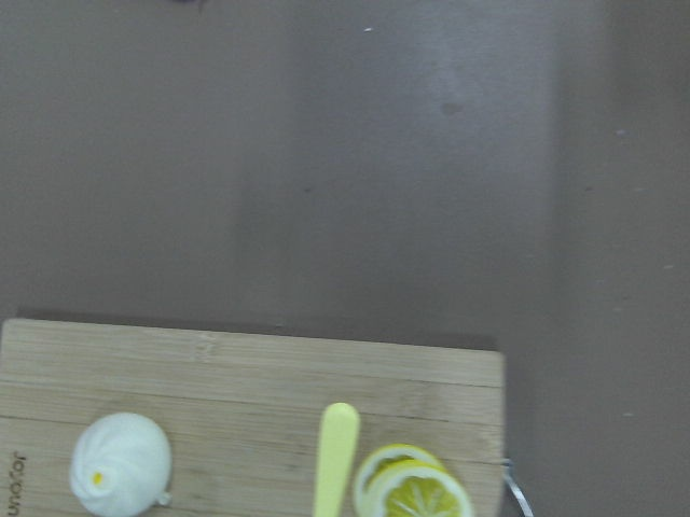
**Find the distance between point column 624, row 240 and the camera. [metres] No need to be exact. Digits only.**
0.32

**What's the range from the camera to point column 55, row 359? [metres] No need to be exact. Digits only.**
0.33

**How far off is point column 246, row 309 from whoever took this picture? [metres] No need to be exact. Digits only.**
0.34

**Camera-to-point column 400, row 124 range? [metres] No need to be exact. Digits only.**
0.34

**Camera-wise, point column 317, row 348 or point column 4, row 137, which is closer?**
point column 317, row 348

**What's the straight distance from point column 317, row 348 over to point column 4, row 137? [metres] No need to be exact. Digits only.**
0.29

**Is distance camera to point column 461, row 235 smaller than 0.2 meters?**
no

